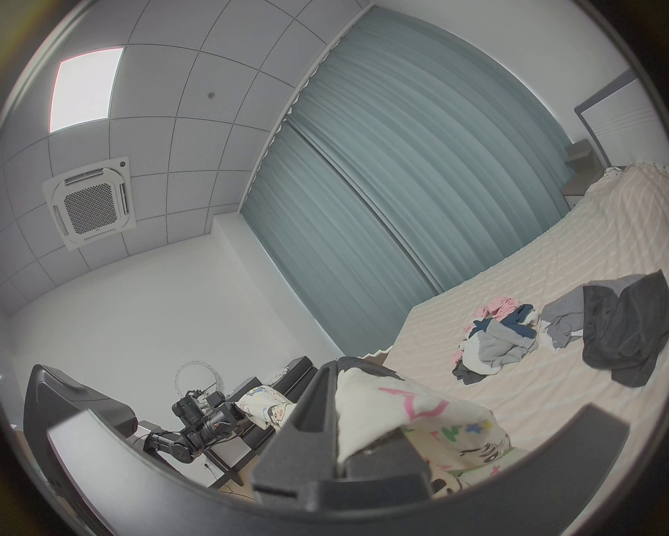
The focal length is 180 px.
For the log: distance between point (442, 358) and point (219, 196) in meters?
2.90 m.

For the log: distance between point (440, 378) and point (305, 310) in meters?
2.04 m.

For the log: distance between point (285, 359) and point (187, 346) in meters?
1.25 m.

